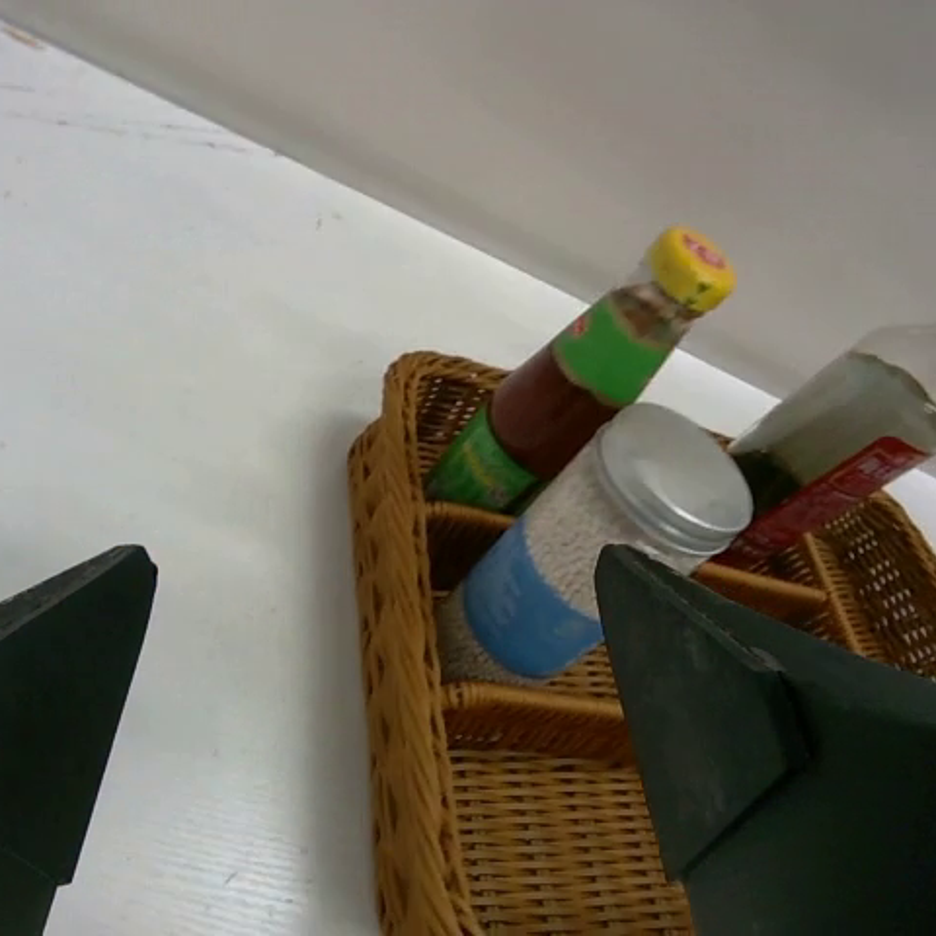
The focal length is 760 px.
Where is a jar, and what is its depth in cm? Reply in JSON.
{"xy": [650, 486], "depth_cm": 24.5}
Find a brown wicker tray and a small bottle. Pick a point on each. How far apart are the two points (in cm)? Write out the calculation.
Brown wicker tray: at (507, 794), depth: about 32.8 cm
Small bottle: at (597, 365), depth: about 29.5 cm
Gap in the image plane: about 18.3 cm
Depth gap = 32.8 - 29.5 = 3.3 cm
Straight-line distance = sqrt(gap in the image plane^2 + depth gap^2) = sqrt(18.3^2 + 3.3^2) = 18.6 cm
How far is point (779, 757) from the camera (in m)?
0.079
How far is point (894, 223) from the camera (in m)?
0.573
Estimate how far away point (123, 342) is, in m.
0.400
